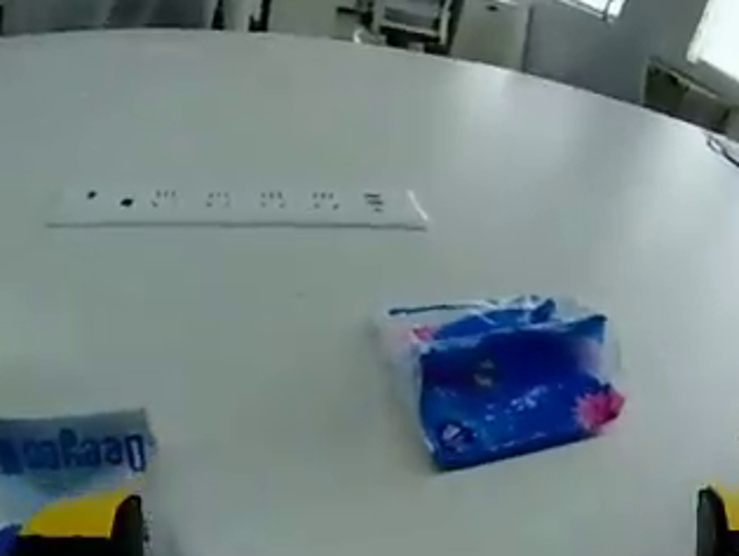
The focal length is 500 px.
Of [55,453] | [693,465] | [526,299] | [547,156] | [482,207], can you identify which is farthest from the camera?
[547,156]

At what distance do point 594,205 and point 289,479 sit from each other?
44.1cm

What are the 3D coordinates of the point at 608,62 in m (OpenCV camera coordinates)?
(0.690, -0.643, 1.240)

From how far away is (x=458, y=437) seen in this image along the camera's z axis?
234 mm

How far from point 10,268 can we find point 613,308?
438mm

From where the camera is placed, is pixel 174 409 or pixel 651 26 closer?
pixel 174 409

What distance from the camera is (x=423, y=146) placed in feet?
1.683

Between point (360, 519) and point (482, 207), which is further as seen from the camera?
point (482, 207)

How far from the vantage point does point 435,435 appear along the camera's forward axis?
232 mm

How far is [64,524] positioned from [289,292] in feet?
0.741

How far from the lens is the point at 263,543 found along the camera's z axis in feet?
0.591

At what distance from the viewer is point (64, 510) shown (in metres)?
0.085

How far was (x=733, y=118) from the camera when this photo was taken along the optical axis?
1.861 m

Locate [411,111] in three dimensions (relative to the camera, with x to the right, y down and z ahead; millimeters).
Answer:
(50, -209, 598)

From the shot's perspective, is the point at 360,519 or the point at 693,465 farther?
the point at 693,465

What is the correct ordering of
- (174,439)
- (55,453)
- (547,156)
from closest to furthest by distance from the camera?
(55,453), (174,439), (547,156)

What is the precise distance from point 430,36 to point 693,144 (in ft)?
7.841

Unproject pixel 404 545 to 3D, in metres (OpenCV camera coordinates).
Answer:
(0.013, 0.114, 0.190)

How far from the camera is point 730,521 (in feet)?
0.228

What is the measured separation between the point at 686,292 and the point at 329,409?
14.29 inches

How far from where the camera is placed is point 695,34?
198.7cm

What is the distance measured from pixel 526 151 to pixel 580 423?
0.413 m

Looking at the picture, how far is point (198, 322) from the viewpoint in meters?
0.266
